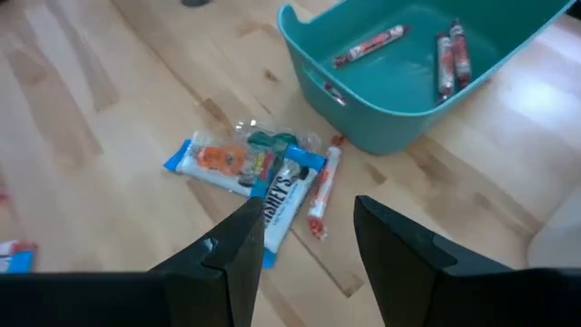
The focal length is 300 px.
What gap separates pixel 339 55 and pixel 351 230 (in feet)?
0.563

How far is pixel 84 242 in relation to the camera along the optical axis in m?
0.239

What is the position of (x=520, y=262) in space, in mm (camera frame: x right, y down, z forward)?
(161, 71, 205)

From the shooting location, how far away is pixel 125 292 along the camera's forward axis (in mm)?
34

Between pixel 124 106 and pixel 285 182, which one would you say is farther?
pixel 124 106

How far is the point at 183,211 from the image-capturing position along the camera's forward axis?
0.802 feet

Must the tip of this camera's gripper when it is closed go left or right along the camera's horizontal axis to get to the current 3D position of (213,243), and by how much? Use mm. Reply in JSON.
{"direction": "left", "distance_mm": 28}

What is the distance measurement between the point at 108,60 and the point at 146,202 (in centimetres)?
19.1

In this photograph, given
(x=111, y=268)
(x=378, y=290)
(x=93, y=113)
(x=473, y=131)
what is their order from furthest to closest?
(x=93, y=113) → (x=473, y=131) → (x=111, y=268) → (x=378, y=290)

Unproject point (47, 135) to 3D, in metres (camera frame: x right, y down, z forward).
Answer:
(-0.242, -0.025, 0.293)

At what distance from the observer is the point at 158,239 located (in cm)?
23.6

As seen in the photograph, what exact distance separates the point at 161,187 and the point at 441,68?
0.273 meters

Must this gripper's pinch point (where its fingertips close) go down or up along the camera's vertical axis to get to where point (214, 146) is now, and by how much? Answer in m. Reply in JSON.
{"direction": "up", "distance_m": 0.031}

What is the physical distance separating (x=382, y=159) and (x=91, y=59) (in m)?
0.339

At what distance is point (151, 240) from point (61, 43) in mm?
290

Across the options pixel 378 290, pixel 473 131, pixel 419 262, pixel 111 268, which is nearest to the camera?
pixel 419 262

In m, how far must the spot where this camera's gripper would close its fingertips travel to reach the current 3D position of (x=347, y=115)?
0.125

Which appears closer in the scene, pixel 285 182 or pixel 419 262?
pixel 419 262

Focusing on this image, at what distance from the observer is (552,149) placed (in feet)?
0.784

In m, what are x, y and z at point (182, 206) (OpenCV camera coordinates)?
(-0.089, 0.038, 0.246)

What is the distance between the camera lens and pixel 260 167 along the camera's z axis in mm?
241

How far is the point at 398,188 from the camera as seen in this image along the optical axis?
236 millimetres

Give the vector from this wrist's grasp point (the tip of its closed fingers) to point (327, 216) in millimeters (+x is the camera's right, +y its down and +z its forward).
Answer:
(19, 25, 122)

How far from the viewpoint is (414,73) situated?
11.08 inches

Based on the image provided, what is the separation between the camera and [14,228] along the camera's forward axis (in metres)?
0.251

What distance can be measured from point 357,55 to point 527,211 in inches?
7.58

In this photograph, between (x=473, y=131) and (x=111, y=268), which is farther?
(x=473, y=131)
